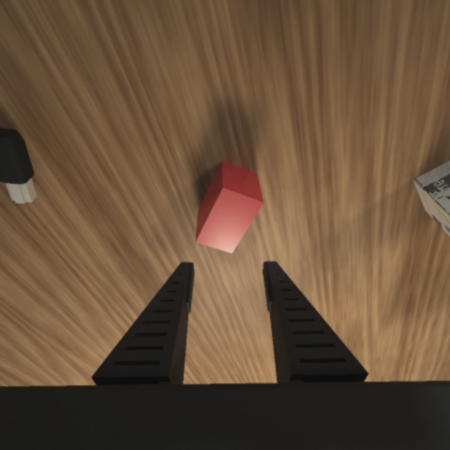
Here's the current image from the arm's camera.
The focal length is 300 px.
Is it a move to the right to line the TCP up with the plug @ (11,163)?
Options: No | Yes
No
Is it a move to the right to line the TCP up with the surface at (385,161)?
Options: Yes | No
Yes
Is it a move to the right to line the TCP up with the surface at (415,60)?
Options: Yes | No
Yes
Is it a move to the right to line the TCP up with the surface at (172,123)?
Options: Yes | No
No
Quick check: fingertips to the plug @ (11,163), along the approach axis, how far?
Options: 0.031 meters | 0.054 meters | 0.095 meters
0.054 meters
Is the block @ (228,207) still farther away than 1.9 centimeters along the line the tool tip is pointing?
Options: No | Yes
Yes
